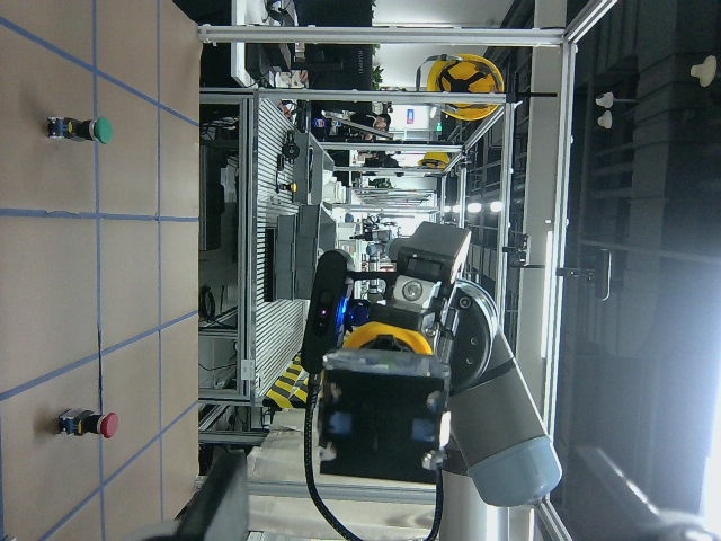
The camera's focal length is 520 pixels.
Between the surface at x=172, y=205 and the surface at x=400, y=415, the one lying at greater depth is the surface at x=172, y=205.
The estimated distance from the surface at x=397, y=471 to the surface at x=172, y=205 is 108.8 cm.
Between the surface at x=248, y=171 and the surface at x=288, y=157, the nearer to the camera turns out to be the surface at x=248, y=171.
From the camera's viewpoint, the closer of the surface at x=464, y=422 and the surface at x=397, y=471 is the surface at x=397, y=471.
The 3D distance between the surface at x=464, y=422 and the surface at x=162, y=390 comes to 91.9 cm.
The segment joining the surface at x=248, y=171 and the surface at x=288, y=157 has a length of 51.3 cm.
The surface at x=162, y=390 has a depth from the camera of 117.6 cm.
